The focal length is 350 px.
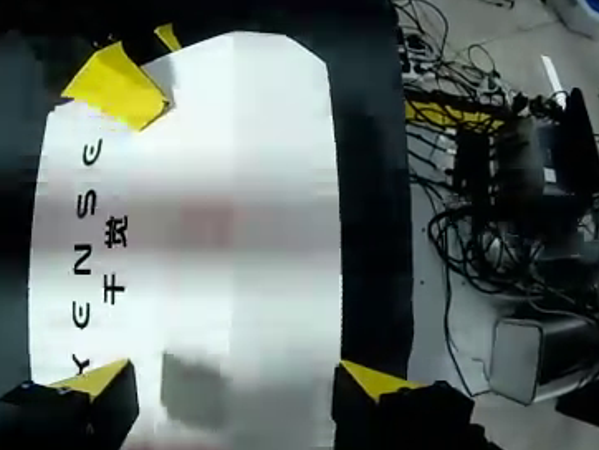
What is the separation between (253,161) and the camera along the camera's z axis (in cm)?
11.8

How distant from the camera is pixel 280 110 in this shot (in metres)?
0.124

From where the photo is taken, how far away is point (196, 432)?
10.2cm

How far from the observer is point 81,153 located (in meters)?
0.150

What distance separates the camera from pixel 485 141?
997mm

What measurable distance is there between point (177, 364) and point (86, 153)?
11.4cm

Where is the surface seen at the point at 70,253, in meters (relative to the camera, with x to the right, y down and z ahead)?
(-0.109, 0.013, 0.142)

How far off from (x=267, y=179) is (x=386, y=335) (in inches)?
5.74

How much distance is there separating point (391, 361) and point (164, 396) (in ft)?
0.502

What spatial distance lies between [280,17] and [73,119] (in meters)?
0.177

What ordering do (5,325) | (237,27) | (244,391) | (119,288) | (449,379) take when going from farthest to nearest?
1. (449,379)
2. (237,27)
3. (5,325)
4. (119,288)
5. (244,391)

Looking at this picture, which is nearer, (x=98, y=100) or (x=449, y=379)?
(x=98, y=100)

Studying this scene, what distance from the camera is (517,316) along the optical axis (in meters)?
0.877

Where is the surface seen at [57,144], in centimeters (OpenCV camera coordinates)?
(-13.7, -4.9, 16.3)

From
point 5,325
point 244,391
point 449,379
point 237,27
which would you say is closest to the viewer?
point 244,391

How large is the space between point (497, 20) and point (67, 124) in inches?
73.84

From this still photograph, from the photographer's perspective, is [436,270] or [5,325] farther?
[436,270]

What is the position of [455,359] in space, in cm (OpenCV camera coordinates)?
(46.6, 37.4, 88.6)

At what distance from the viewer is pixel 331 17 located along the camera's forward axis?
0.251 m

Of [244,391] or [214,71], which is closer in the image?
[244,391]

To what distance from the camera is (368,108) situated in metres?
0.238

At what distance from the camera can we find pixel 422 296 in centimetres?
90.4

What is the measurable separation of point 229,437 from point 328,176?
98 millimetres
